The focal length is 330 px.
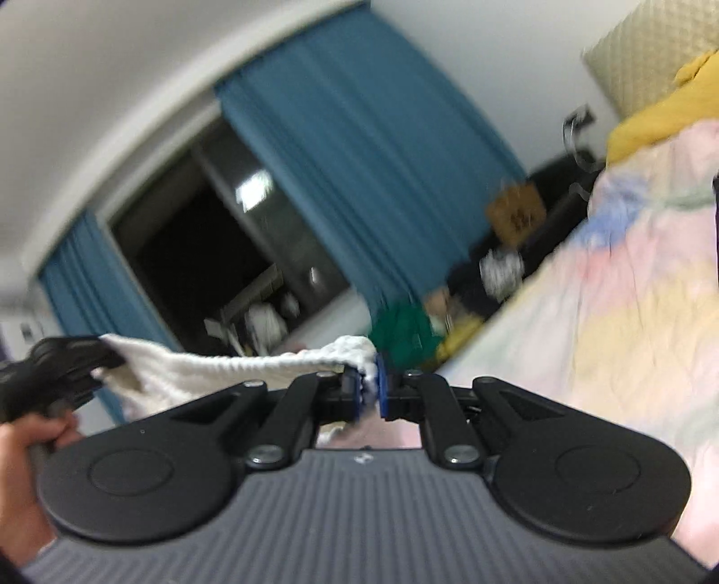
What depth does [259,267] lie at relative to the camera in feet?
7.104

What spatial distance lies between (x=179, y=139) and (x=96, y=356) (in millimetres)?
2210

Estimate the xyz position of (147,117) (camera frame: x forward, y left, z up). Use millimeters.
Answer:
(1673, 1451, 1095)

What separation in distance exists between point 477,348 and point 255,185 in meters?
1.819

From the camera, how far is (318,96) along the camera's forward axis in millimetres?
1885

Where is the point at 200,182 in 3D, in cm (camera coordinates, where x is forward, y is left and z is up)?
(209.1, 117.4, 71.2)

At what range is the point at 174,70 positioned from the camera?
66.16 inches

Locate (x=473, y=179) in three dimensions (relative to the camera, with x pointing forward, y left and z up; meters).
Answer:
(2.001, -0.688, 0.659)

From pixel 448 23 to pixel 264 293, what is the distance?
2.148 metres

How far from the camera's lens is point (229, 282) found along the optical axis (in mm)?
2164

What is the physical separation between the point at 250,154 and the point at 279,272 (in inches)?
32.88

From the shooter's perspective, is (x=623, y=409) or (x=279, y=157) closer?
(x=623, y=409)

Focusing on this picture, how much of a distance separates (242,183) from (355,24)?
143.9 cm

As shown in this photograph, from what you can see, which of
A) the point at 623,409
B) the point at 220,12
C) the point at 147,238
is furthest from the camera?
the point at 147,238

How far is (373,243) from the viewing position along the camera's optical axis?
1.927 meters

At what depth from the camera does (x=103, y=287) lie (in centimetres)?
178.9

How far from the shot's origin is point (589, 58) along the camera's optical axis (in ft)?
3.103

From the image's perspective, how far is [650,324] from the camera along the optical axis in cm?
42.0

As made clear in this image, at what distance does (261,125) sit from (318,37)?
0.814 meters

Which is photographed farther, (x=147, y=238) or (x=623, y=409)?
(x=147, y=238)

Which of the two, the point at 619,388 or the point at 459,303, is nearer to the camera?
the point at 619,388

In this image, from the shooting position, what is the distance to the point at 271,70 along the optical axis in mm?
1836

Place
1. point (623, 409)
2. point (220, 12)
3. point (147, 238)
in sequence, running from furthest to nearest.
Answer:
point (147, 238)
point (220, 12)
point (623, 409)
